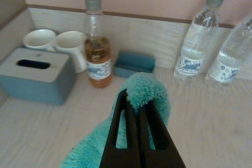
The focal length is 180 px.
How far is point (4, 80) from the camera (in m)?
0.425
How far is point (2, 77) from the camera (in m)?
0.418
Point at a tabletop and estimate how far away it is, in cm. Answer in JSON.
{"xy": [230, 132], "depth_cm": 41.4}
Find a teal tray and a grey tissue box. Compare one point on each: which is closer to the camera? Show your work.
Teal tray: pixel (133, 65), depth ≈ 52.6 cm
Grey tissue box: pixel (34, 74), depth ≈ 41.5 cm
Compare the depths: 41.5 < 52.6
Closer: grey tissue box
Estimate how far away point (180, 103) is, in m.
0.470
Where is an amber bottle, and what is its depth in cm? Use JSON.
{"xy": [98, 58], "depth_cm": 43.0}
